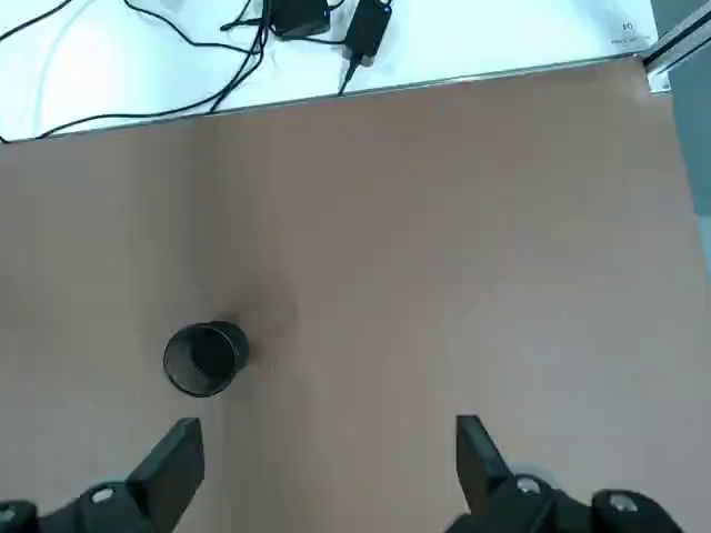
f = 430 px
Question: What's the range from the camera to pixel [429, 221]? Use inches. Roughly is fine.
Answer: 25 inches.

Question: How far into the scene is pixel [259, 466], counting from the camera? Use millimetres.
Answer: 610 millimetres.

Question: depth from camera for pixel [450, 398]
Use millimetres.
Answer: 631 millimetres.

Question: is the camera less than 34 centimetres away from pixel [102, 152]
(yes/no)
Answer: No.

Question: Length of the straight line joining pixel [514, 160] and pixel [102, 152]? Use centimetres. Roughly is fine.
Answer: 62 centimetres.

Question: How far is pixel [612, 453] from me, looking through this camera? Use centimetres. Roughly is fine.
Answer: 64 centimetres.

